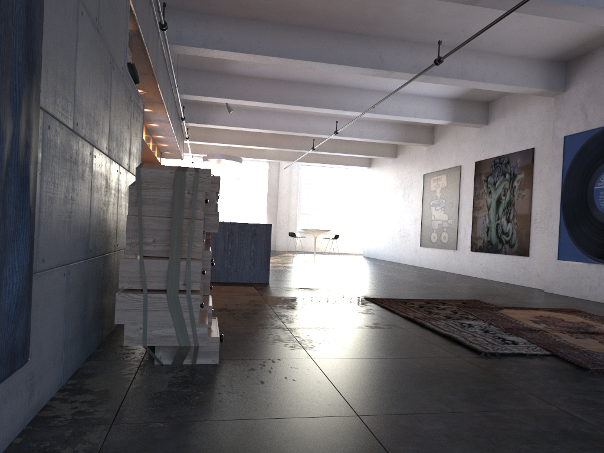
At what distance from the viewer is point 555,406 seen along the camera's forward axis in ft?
9.10

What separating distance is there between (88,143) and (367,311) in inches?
144

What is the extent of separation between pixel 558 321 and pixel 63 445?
507cm

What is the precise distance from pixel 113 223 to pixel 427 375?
8.49 ft

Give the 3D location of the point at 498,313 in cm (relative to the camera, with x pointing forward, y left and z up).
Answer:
(598, -199, -86)

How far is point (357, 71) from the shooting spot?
8375 mm

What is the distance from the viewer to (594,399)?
2940mm

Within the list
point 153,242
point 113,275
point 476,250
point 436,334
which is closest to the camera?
point 153,242

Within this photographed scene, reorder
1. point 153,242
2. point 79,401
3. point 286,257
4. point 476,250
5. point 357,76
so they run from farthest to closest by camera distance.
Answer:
1. point 286,257
2. point 476,250
3. point 357,76
4. point 153,242
5. point 79,401

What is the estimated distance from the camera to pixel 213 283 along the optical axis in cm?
806

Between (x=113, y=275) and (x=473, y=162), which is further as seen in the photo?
(x=473, y=162)

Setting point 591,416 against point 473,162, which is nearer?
point 591,416

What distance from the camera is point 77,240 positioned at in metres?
2.91

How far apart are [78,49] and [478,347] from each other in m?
3.36

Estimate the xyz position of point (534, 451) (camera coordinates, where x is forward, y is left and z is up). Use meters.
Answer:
(2.16, -0.87, -0.88)

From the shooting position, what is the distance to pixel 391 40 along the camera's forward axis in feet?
27.1

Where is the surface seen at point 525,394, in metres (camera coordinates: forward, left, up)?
(2.97, -1.14, -0.89)

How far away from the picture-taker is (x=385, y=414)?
2.52 m

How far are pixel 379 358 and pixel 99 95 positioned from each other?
2546mm

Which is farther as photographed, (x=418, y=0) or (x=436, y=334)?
(x=418, y=0)

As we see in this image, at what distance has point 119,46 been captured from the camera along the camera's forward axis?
3935 mm

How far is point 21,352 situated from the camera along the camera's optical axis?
1.98 meters

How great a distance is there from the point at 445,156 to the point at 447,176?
0.56 meters
